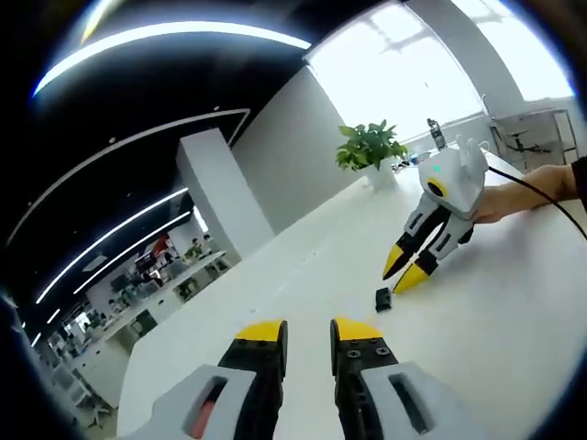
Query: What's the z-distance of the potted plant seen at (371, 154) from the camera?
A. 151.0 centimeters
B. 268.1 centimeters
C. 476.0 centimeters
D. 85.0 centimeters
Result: D
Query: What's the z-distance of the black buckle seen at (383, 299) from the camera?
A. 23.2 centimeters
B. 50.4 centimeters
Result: A
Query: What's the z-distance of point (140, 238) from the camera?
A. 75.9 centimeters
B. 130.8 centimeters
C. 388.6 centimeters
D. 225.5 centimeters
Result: C
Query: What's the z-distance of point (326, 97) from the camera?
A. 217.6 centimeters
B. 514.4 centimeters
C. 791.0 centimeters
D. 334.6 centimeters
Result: A
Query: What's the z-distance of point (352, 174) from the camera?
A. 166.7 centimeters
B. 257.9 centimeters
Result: B
